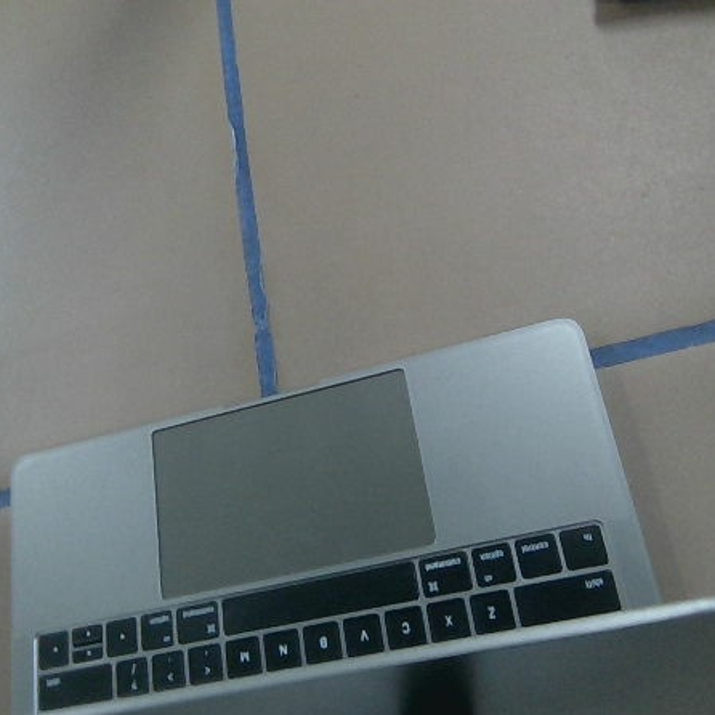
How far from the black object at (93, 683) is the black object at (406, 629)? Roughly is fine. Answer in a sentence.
The vector from the black object at (406, 629) to the black object at (93, 683) has a length of 15 cm.
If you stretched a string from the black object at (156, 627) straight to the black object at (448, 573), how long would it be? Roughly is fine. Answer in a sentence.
The direct distance between the black object at (156, 627) and the black object at (448, 573) works out to 14 cm.
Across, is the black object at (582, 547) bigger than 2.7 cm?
No
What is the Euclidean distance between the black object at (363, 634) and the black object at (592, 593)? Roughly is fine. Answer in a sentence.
distance from the black object at (363, 634) to the black object at (592, 593) is roughly 10 cm
